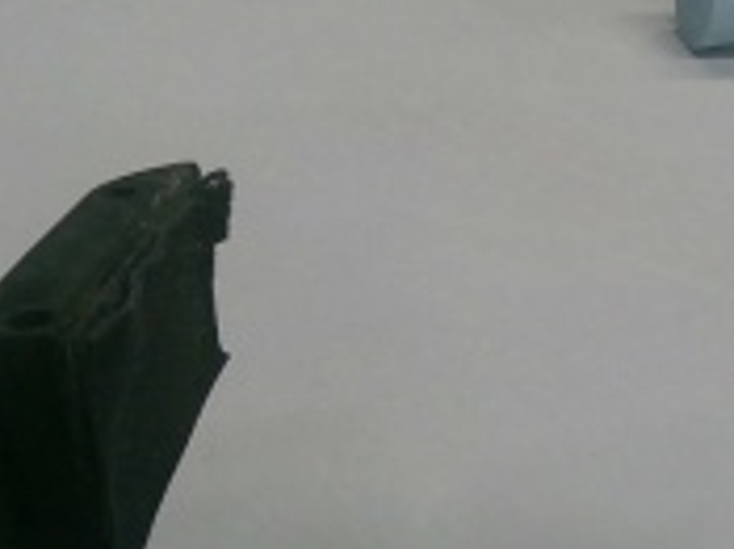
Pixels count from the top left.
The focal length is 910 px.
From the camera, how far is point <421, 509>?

approx. 16.5 cm

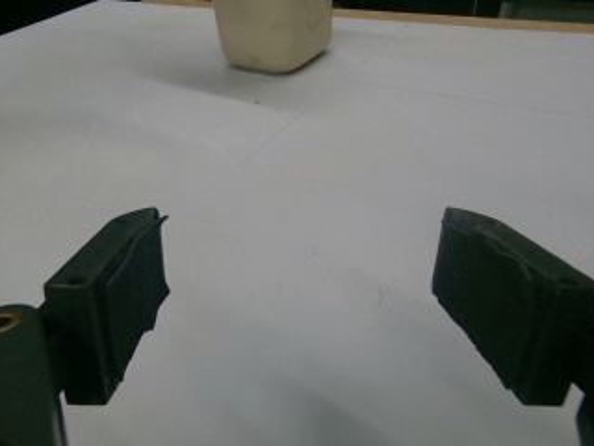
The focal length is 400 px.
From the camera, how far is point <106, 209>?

approx. 21.8 cm

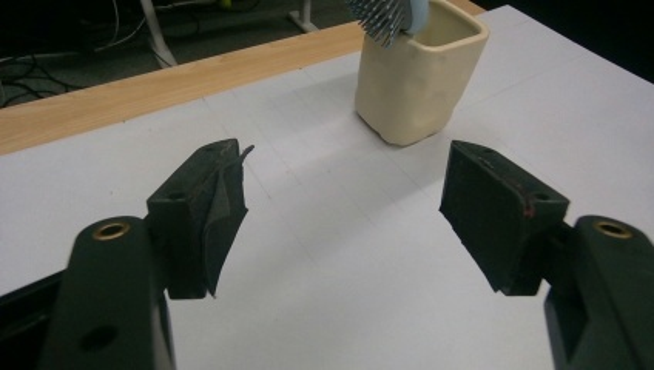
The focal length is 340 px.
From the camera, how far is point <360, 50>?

approx. 47.1 cm

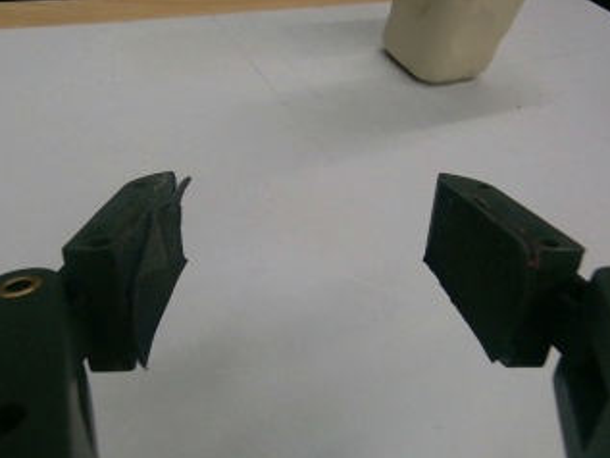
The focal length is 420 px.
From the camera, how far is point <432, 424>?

approx. 18.1 cm

